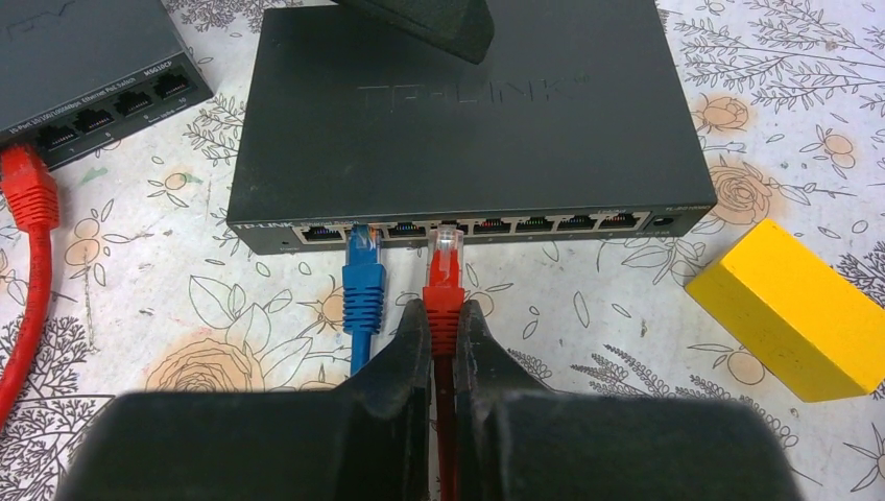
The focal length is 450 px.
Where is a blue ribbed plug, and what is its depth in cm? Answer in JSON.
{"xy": [363, 273], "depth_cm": 14.5}
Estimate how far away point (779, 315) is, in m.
0.129
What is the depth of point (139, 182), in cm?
18.1
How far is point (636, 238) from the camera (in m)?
0.166
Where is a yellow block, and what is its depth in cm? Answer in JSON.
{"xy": [806, 323], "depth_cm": 12.8}
